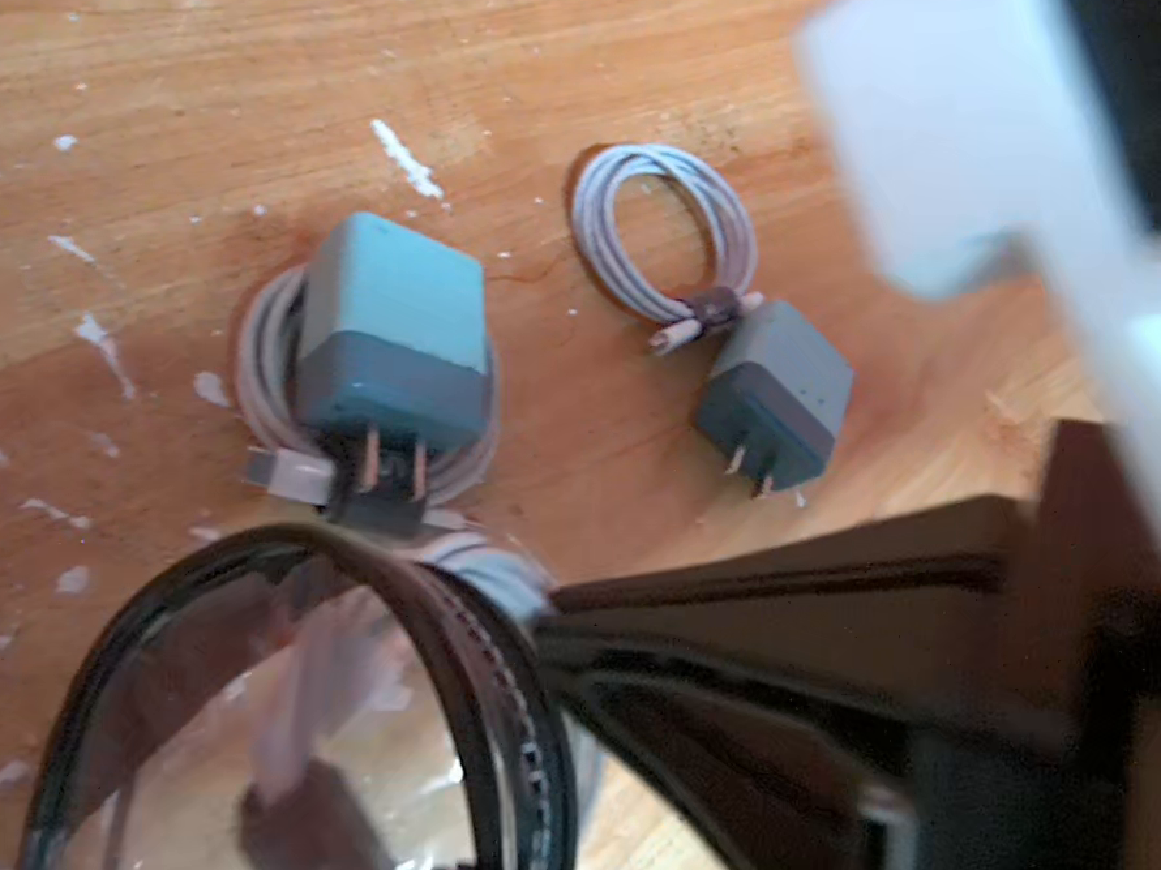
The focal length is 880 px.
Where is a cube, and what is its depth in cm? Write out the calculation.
Position in the image: (771, 394)
Endpoints: (745, 477), (809, 322)
Span in pixels = √((809 - 745)² + (477 - 322)²) = 168 px
Actual span ≈ 5.2 cm
Distance from the camera = focal length × actual span / span in pixels = 880 × 5.2 / 168 = 27.2 cm
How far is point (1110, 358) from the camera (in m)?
0.07
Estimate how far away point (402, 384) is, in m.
0.20
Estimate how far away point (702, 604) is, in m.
0.14
